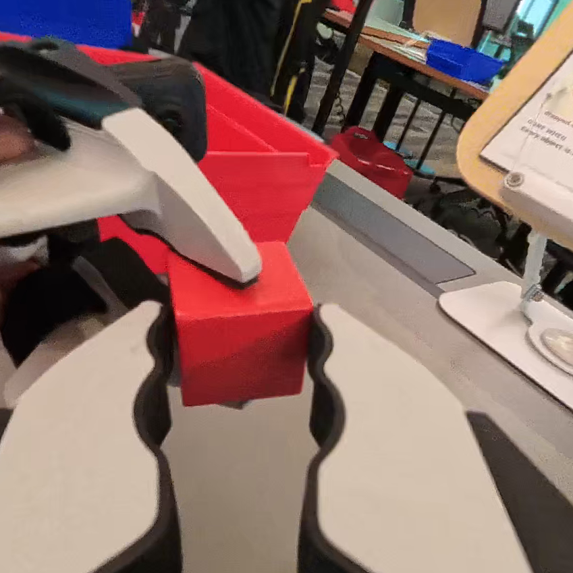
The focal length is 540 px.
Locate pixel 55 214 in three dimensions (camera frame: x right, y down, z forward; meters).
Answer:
(-0.051, -0.015, 0.118)

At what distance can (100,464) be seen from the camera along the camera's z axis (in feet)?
0.252

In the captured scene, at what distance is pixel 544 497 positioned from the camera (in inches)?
3.05

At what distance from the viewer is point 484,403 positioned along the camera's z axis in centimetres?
41.5

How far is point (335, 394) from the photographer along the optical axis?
9.6cm

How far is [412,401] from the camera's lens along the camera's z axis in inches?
3.75

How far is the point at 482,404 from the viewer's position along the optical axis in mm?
414

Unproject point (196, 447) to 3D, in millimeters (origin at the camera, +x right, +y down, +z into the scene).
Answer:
(-50, 88, 284)

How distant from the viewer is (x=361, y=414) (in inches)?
3.61

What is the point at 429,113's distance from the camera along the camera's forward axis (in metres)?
5.114

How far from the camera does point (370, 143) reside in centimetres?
288.5
